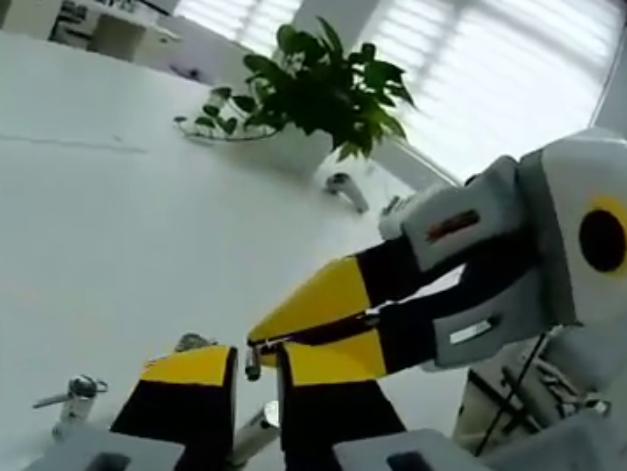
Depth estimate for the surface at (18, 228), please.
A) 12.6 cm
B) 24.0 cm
B) 24.0 cm
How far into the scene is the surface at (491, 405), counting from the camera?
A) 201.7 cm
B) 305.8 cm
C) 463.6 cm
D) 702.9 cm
A) 201.7 cm
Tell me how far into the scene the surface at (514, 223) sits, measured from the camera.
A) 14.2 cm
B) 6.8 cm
A) 14.2 cm
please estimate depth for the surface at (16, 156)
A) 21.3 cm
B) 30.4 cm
B) 30.4 cm
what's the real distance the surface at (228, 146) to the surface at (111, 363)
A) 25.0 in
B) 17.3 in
A) 25.0 in
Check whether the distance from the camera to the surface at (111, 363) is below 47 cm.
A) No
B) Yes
B) Yes
